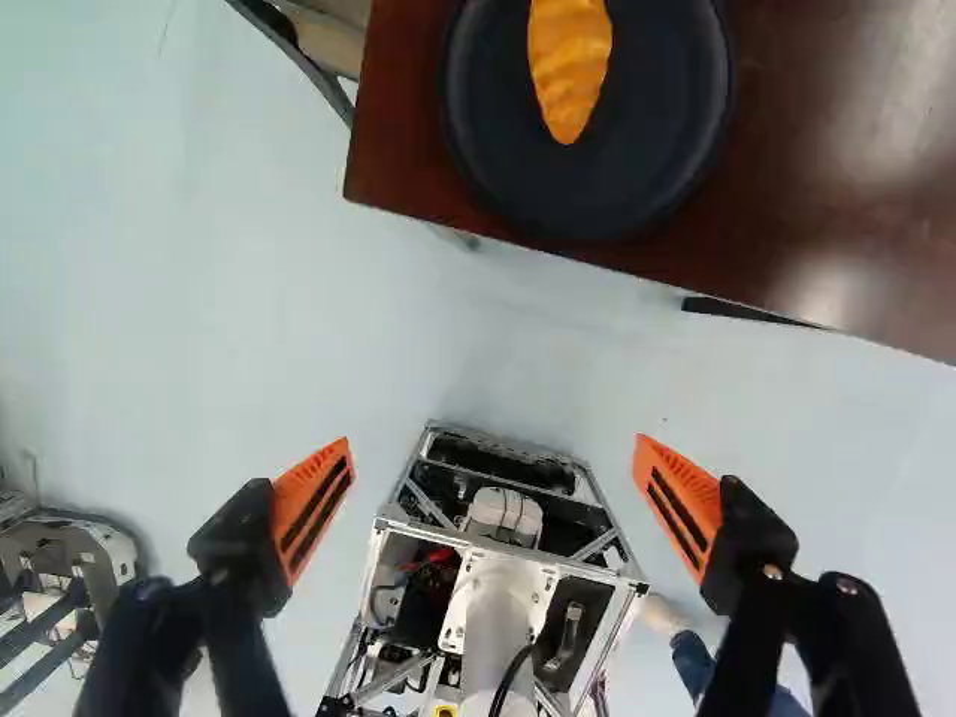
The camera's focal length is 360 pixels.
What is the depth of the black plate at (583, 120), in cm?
31.7
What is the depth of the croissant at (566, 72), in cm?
29.7
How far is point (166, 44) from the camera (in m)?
0.91
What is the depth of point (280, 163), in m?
0.97
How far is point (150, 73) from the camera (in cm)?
94.0
